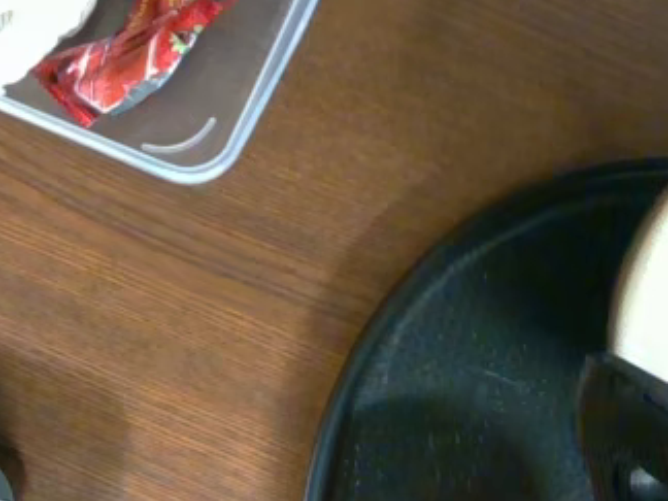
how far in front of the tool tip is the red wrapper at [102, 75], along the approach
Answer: About 21.3 cm.
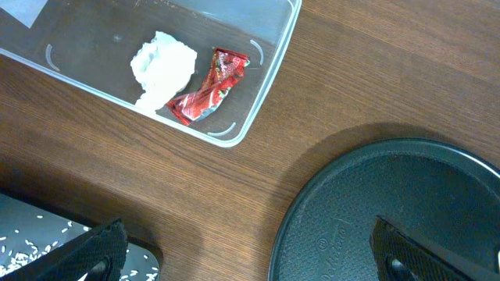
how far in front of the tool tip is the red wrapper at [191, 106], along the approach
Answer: About 21.4 cm.
